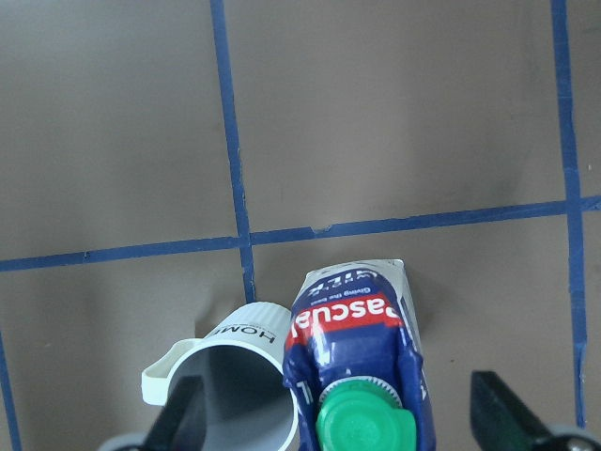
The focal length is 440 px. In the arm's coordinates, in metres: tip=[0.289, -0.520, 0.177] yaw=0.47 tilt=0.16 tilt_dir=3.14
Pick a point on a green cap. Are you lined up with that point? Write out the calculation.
Green cap: pixel (360, 418)
Going straight down, the gripper lands at: (334, 382)
Gap right in the image: about 0.010 m
Gap up in the image: about -0.009 m
Image right, in the arm's axes = (cos(yaw), sin(yaw)) = (cos(0.47), sin(0.47)) = (0.892, 0.453)
Image up, in the arm's axes = (-sin(yaw), cos(yaw)) = (-0.453, 0.892)
Move = gap right * image right + gap up * image up = 0.010 * (0.892, 0.453) + (-0.009) * (-0.453, 0.892) = (0.013, -0.003) m
Goal = tip + move = (0.289, -0.520) + (0.013, -0.003) = (0.302, -0.523) m
Distance to move = sqrt(0.013^2 + (-0.003)^2) = 0.013 m
Lined up (within 0.02 m)? 0.013 < 0.02, so yes
